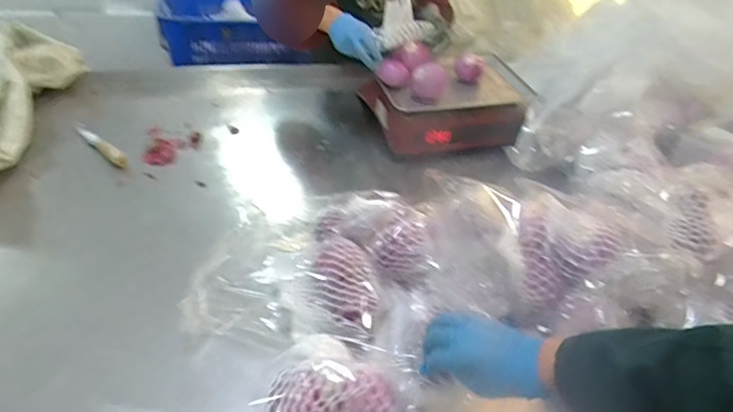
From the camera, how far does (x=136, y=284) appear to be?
0.75 m

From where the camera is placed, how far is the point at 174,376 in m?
0.64

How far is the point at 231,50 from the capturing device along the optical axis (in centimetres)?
161.6

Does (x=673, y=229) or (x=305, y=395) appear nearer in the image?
(x=305, y=395)

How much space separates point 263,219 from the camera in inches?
33.73

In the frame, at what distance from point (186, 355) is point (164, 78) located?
0.87 metres

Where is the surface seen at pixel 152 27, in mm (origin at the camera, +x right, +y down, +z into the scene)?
(-659, -550, 1547)

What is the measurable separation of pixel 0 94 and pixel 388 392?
0.99 metres

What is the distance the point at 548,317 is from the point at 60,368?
2.074 feet

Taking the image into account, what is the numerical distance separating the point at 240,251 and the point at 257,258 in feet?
0.15

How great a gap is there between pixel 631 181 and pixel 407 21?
601mm

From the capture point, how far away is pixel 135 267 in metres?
0.79

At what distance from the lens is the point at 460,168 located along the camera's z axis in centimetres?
108.4

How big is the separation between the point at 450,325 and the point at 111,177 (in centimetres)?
73.3

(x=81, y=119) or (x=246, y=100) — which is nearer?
(x=81, y=119)

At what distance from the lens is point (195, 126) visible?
1.10m

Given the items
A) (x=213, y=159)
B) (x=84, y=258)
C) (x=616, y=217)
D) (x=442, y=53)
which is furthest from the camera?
(x=442, y=53)

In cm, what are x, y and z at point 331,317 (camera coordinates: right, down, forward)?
(-4.6, 14.5, 65.7)

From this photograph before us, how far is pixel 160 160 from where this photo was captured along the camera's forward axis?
1.01 metres

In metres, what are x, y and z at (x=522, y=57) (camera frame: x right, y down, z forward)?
(0.433, -0.413, 1.399)

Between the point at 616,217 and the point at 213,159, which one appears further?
the point at 213,159

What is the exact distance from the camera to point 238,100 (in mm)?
1215

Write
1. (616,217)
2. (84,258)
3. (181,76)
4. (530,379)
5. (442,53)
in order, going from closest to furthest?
1. (530,379)
2. (616,217)
3. (84,258)
4. (442,53)
5. (181,76)
